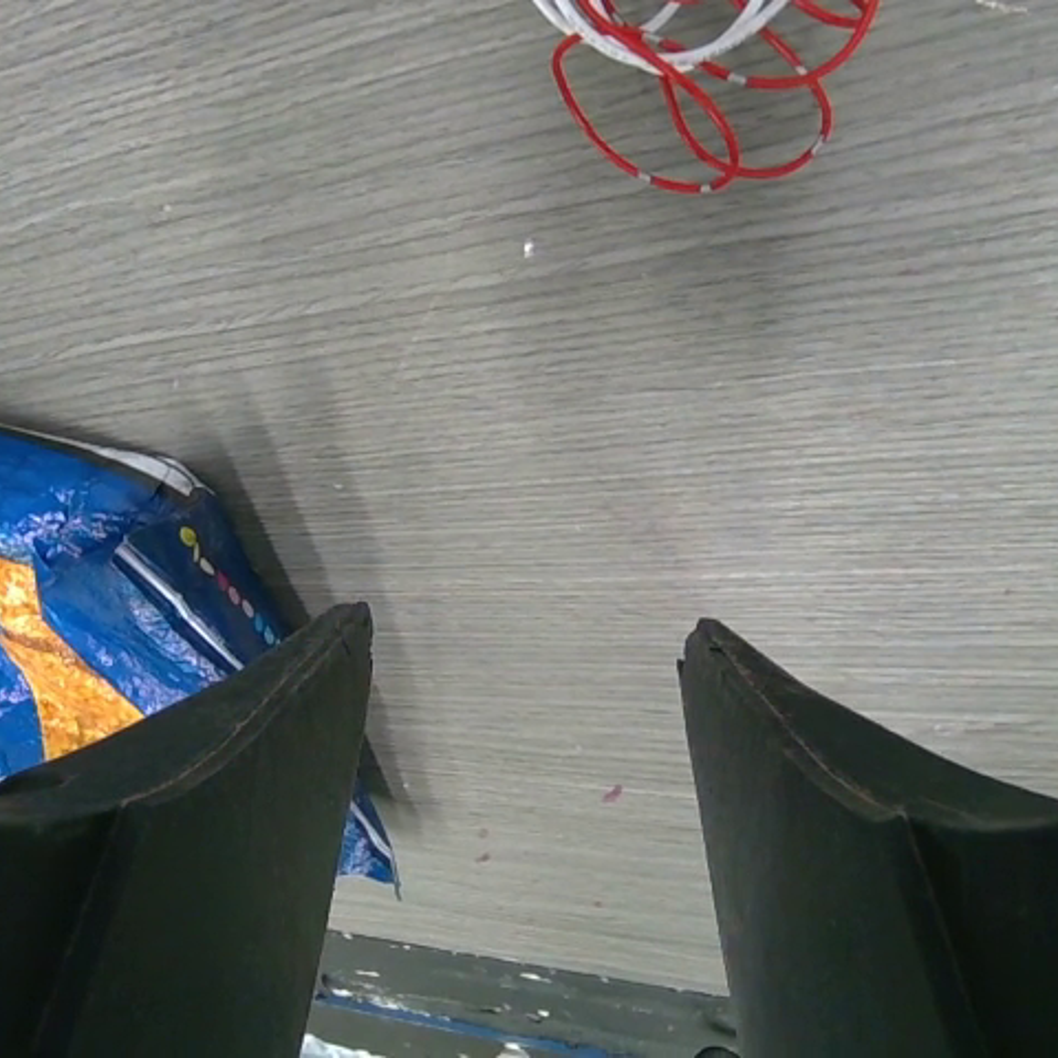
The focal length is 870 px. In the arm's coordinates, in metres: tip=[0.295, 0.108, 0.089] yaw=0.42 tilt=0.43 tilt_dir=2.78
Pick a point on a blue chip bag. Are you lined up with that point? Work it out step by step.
Blue chip bag: pixel (38, 589)
Spot straight below the gripper: (624, 445)
Gap right in the image ≈ -0.174 m
Gap up in the image ≈ -0.064 m
Image right, in the arm's axes = (cos(yaw), sin(yaw)) = (cos(0.42), sin(0.42)) = (0.913, 0.408)
Image up, in the arm's axes = (-sin(yaw), cos(yaw)) = (-0.408, 0.913)
Move = gap right * image right + gap up * image up = -0.174 * (0.913, 0.408) + (-0.064) * (-0.408, 0.913) = (-0.133, -0.129) m
New position = tip + move = (0.295, 0.108) + (-0.133, -0.129) = (0.162, -0.021) m
Length of the move = sqrt((-0.133)^2 + (-0.129)^2) = 0.185 m
Lined up (within 0.02 m)? 0.185 >= 0.02, so no
